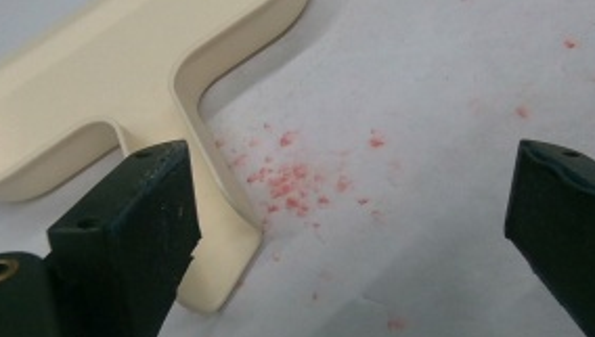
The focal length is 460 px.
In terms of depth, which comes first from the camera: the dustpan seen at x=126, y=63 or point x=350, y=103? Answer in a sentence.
Comparing the dustpan seen at x=126, y=63 with point x=350, y=103, the nearer to the camera is point x=350, y=103.

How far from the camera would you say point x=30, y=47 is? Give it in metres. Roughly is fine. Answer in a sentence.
The camera depth at point x=30, y=47 is 0.24 metres.

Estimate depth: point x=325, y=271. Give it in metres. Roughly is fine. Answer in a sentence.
In this image, the depth of point x=325, y=271 is roughly 0.13 metres.

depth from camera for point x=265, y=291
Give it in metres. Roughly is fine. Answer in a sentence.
From where the picture was taken, point x=265, y=291 is about 0.14 metres away.

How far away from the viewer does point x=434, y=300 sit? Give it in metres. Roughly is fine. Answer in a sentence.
In this image, the depth of point x=434, y=300 is roughly 0.12 metres.

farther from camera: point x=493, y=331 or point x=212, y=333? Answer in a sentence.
Of point x=493, y=331 and point x=212, y=333, the one sitting further away is point x=212, y=333.

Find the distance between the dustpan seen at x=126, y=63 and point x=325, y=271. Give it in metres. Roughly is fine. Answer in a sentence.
The dustpan seen at x=126, y=63 and point x=325, y=271 sit about 0.14 metres from each other.

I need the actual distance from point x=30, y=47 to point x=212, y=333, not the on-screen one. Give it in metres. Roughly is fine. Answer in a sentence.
The estimated distance from point x=212, y=333 to point x=30, y=47 is 0.19 metres.

